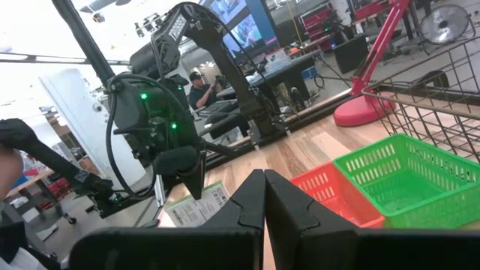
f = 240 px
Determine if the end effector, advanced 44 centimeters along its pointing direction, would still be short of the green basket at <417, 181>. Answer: no
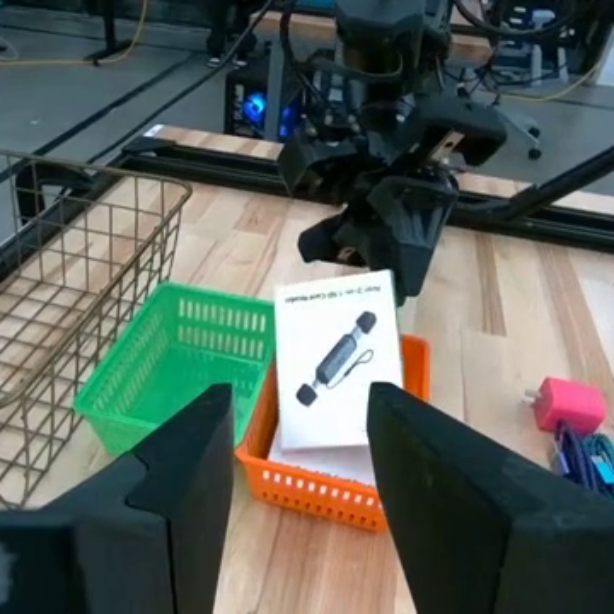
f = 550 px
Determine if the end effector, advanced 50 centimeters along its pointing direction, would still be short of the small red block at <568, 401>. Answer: no
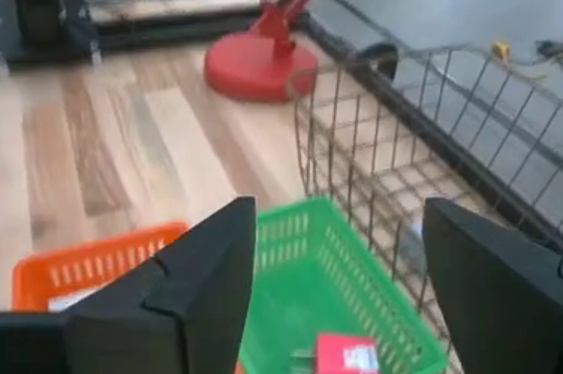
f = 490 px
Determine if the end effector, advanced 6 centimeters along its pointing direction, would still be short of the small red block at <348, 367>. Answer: yes
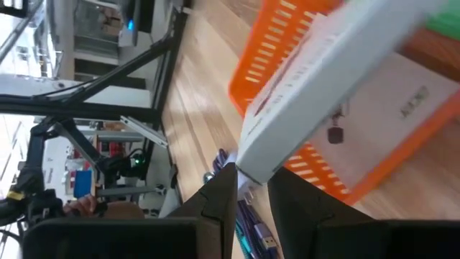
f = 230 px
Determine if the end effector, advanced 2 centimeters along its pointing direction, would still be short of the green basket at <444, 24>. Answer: yes
